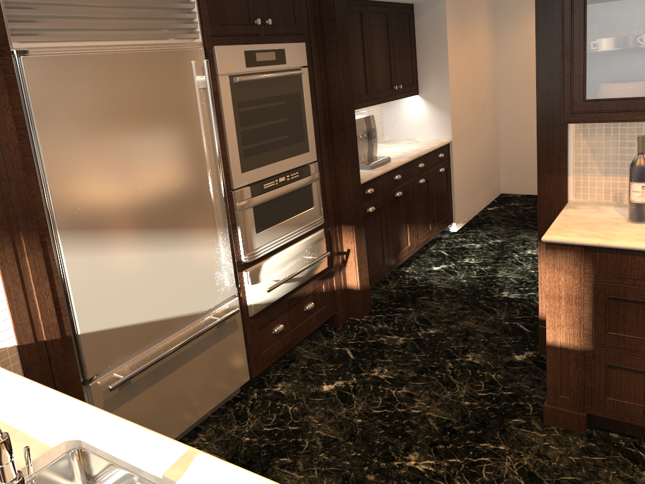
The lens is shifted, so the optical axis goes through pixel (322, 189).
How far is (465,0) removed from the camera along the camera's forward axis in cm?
536

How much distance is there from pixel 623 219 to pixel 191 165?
195 cm

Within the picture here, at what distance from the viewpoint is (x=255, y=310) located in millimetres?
2953

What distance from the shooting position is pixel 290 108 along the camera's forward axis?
316cm

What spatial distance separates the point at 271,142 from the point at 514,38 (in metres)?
4.20

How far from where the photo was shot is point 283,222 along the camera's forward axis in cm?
312

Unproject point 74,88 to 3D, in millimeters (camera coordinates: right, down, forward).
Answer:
(-920, -373, 2058)

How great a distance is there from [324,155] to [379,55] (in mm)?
1520

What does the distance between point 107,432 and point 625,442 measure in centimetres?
217

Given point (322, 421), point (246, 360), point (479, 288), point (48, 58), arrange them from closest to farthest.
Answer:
point (48, 58)
point (322, 421)
point (246, 360)
point (479, 288)

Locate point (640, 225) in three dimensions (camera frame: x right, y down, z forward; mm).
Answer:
(1348, 155, 2359)

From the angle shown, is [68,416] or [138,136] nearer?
[68,416]

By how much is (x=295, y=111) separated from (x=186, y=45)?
0.83m

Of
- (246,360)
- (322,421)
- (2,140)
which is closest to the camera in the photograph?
(2,140)

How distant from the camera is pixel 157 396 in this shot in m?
2.45

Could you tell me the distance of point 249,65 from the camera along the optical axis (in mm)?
2858

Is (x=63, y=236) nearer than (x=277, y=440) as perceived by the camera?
Yes

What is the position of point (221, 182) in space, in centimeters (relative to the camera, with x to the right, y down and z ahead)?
(-49, -3, 267)

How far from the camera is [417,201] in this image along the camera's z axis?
185 inches

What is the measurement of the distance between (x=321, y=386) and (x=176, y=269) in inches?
43.2

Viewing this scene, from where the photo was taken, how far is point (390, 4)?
472cm

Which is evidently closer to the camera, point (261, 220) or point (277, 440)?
point (277, 440)

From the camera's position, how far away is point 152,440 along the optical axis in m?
1.27
